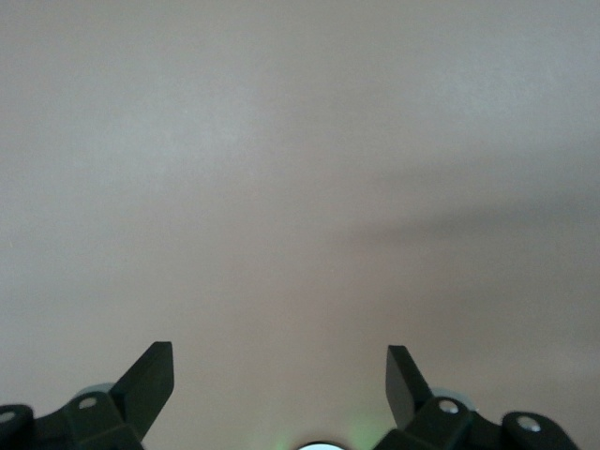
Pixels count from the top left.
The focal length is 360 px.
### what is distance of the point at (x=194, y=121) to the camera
0.568 m.

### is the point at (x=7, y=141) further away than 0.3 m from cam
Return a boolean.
True

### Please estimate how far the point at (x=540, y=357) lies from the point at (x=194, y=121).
0.712 m.

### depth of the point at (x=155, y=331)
0.642 m.

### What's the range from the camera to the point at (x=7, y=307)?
0.637 m.

